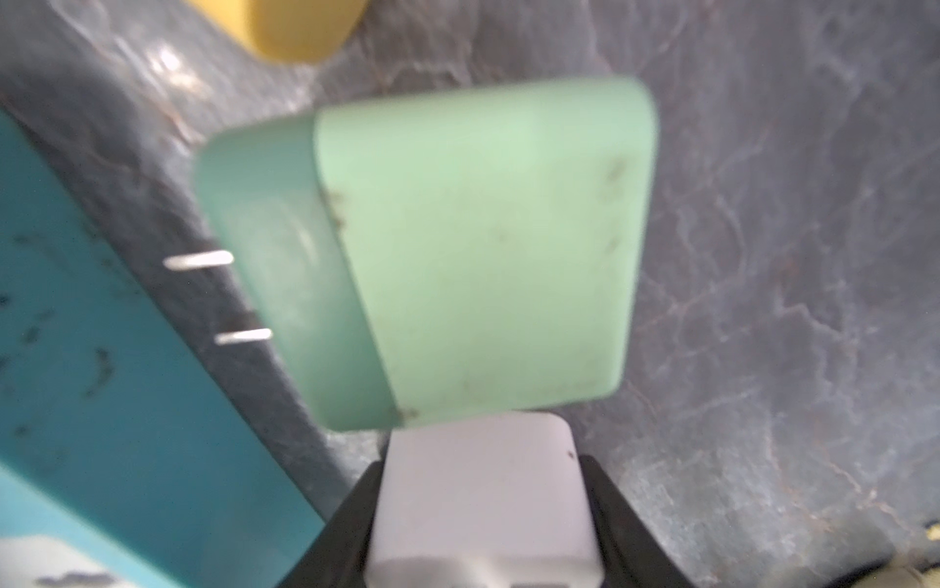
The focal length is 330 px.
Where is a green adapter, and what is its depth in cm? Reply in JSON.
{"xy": [429, 229], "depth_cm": 3.3}
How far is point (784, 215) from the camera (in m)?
0.063
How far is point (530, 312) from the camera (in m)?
0.039
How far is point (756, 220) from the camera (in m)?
0.063
